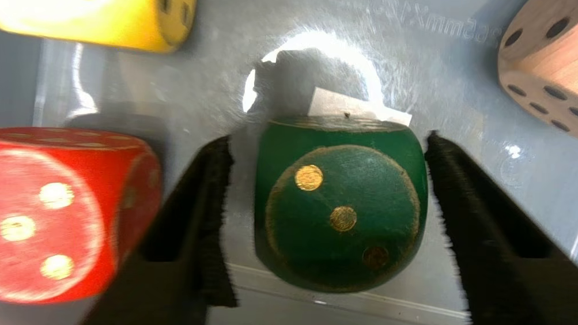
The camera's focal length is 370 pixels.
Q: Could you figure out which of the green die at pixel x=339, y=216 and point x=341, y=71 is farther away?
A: Point x=341, y=71.
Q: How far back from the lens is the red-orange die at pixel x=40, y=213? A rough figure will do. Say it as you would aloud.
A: One hundred seven millimetres.
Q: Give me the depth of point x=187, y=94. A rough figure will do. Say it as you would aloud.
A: One hundred forty-nine millimetres.
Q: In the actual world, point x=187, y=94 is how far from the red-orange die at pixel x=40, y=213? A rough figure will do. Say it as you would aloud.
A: Sixty-seven millimetres.
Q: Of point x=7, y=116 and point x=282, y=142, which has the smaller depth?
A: Point x=282, y=142.
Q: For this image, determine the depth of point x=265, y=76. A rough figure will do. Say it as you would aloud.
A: One hundred forty-seven millimetres.
